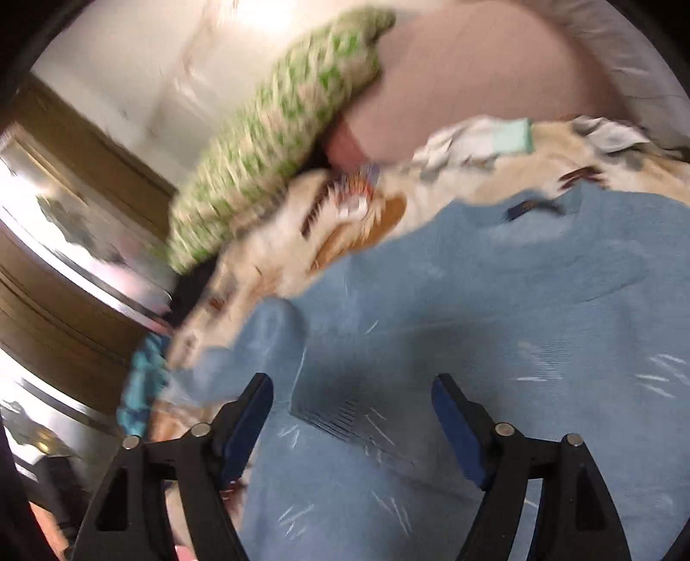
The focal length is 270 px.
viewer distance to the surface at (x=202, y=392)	0.339 meters
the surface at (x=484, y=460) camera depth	0.062 meters
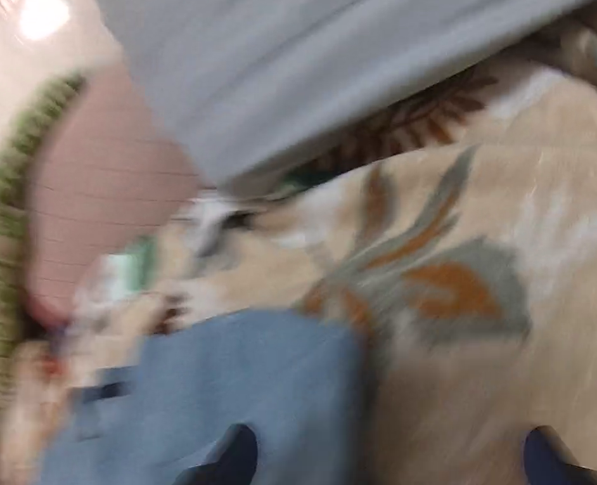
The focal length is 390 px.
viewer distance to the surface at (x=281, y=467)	0.167 meters
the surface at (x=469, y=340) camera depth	0.154 meters
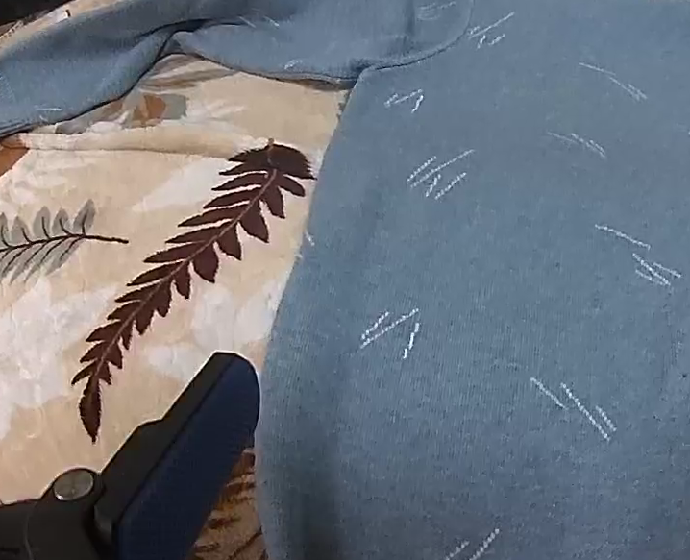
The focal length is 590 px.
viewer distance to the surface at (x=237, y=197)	0.370 meters
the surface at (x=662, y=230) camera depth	0.298 meters
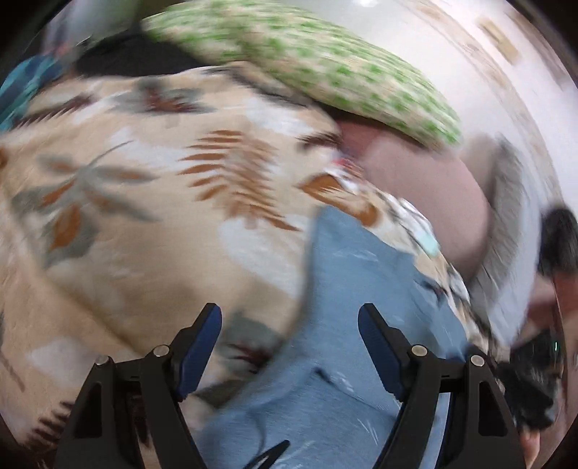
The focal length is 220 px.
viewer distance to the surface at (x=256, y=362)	0.156 meters
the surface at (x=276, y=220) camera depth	0.237 meters
